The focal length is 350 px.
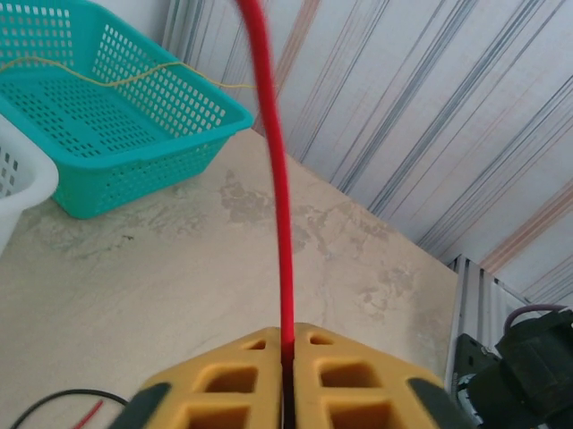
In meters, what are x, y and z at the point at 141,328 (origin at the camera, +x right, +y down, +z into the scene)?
(-0.125, 0.103, 0.306)

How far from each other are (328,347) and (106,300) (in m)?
0.293

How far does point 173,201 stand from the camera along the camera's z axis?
0.439 metres

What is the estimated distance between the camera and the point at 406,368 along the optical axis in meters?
0.067

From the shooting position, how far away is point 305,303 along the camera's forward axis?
405 millimetres

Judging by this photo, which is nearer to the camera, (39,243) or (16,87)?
(39,243)

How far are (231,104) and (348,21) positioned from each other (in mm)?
281

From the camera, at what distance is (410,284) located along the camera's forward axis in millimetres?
516

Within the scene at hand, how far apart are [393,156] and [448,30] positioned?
214mm

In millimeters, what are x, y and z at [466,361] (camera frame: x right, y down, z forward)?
(230, 187, 432)

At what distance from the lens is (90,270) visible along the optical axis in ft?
1.070

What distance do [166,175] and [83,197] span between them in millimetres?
105

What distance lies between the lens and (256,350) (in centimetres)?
7.6

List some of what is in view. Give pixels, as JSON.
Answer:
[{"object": "yellow wire", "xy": [111, 84]}, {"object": "red cable", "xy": [276, 179]}]

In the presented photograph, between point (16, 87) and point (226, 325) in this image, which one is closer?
point (226, 325)

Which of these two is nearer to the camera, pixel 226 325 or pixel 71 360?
pixel 71 360

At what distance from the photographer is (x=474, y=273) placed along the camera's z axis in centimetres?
61.7

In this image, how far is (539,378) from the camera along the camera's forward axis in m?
0.300
